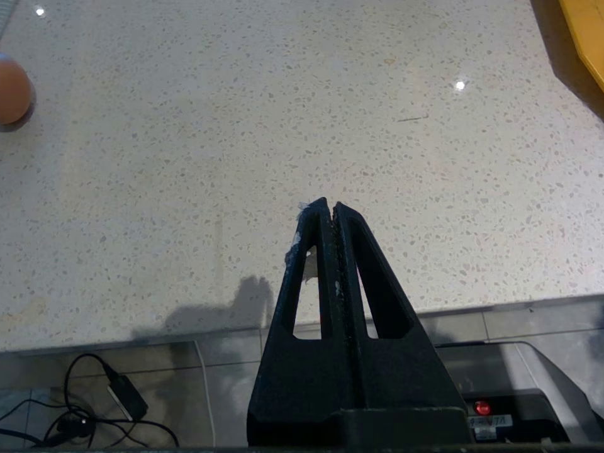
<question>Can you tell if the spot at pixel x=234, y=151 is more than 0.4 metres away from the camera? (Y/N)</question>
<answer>N</answer>
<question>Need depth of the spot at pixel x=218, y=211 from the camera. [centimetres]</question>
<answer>~30.7 centimetres</answer>
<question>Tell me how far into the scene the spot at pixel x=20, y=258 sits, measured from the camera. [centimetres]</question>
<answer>~30.0 centimetres</answer>
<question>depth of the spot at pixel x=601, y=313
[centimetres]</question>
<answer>~109.3 centimetres</answer>
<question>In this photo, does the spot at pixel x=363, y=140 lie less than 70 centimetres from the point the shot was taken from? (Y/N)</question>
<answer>Y</answer>
